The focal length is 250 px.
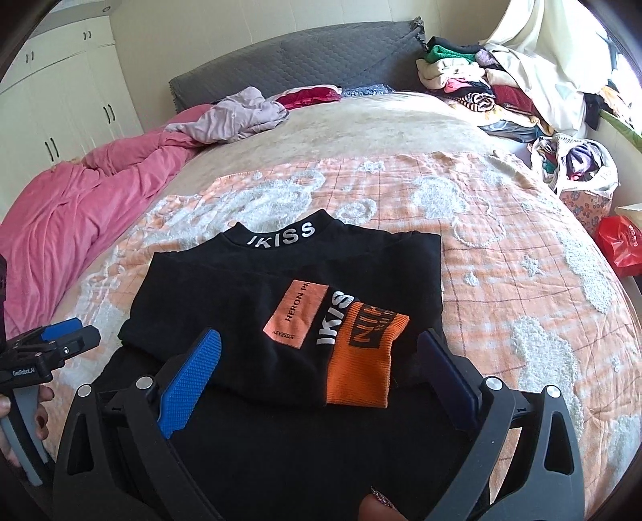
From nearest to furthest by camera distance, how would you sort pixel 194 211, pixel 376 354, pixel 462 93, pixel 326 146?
pixel 376 354
pixel 194 211
pixel 326 146
pixel 462 93

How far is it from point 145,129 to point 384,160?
2934 millimetres

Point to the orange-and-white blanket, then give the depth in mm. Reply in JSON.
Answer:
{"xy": [501, 260], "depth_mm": 236}

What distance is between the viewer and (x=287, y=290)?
0.251m

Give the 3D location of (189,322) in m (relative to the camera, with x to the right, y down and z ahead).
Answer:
(-0.140, 0.064, 0.234)

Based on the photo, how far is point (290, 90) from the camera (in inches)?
55.32

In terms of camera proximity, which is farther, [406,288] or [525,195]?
[525,195]

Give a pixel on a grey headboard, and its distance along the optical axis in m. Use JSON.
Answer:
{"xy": [301, 60], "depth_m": 1.388}

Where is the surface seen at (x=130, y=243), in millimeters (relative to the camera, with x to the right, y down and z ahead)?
(-434, -44, 446)

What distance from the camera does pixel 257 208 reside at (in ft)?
1.358

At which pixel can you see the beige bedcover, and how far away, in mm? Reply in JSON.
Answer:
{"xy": [380, 128], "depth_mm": 675}

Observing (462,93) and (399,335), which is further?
(462,93)

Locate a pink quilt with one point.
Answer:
(80, 208)

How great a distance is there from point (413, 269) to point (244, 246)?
0.712 feet

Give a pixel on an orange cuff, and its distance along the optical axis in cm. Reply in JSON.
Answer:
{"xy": [360, 360], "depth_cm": 18.2}

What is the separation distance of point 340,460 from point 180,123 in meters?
1.290

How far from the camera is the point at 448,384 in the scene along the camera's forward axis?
0.246 ft

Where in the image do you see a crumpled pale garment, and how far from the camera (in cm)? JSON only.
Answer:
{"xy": [240, 116], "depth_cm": 91.0}

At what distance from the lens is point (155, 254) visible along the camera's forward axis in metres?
0.331

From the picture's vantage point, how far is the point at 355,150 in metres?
0.564

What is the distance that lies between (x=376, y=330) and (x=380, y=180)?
31.6cm

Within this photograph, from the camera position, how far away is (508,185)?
33.6 centimetres

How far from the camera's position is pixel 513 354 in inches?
6.18
